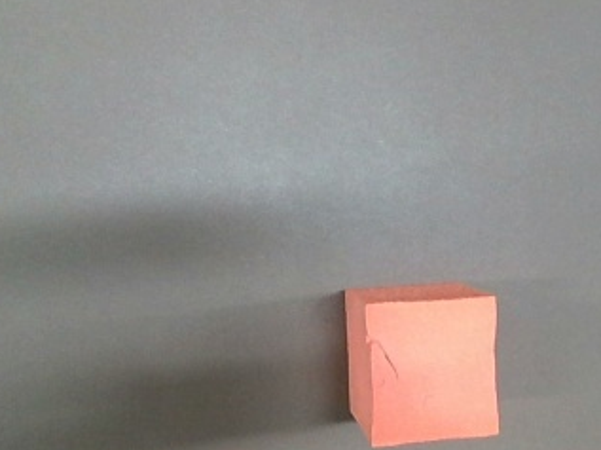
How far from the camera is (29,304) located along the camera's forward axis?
0.346 meters

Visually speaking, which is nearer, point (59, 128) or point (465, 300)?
point (465, 300)

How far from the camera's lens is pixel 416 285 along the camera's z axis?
361mm

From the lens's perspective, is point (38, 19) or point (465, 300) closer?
point (465, 300)

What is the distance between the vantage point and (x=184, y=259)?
35.2 cm

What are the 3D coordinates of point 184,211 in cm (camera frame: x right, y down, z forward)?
(-5.3, -0.6, 35.1)

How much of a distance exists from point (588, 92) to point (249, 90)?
0.566ft

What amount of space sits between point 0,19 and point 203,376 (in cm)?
18.6

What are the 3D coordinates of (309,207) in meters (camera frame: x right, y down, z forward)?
(0.005, -0.008, 0.356)

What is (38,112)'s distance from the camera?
0.343m

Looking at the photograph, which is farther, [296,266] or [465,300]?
[296,266]

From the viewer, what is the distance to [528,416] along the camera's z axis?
369 mm

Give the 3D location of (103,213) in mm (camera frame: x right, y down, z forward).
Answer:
(-90, -5, 347)

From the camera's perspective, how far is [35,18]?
0.343m

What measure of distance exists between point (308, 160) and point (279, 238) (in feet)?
0.131

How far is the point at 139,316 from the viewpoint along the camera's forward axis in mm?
351

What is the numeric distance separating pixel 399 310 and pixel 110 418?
0.486 ft

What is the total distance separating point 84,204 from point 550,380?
0.246 metres

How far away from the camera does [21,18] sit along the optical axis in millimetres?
342

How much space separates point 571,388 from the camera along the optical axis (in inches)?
14.58

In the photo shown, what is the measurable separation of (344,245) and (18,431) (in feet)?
0.570
